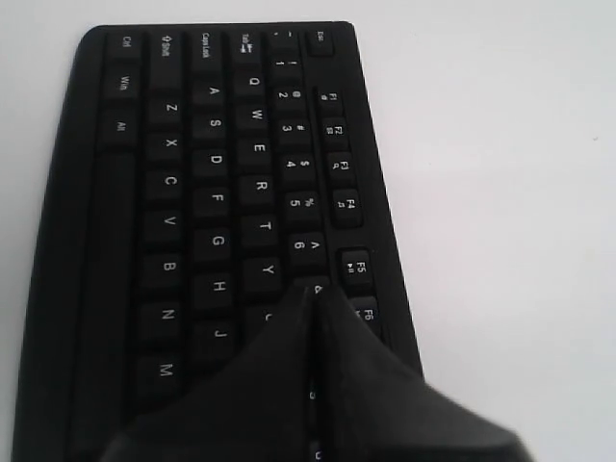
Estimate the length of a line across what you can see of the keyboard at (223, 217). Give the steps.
Actual size ≈ 14.4 cm
Edge pixels: (36, 255), (383, 186)
Apparent size = √((383 − 36)² + (255 − 186)²) = 354 px
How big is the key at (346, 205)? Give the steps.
Actual size ≈ 1.7 cm
Edge pixels: (346, 190), (348, 228)
Apparent size = √((348 − 346)² + (228 − 190)²) = 38 px
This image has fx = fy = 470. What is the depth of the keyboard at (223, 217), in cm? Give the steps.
Depth = focal length × actual size / apparent size = 470 × 14.4 / 354 = 19.1 cm
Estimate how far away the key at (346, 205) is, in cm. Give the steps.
Depth = focal length × actual size / apparent size = 470 × 1.7 / 38 = 21.0 cm
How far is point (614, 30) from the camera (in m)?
0.304
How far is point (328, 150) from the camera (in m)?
0.214
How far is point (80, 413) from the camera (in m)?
0.159
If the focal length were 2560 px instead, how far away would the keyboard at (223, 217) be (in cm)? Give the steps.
Depth = focal length × actual size / apparent size = 2560 × 14.4 / 354 = 104.1 cm
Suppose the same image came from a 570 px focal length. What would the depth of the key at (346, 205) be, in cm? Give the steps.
Depth = focal length × actual size / apparent size = 570 × 1.7 / 38 = 25.5 cm
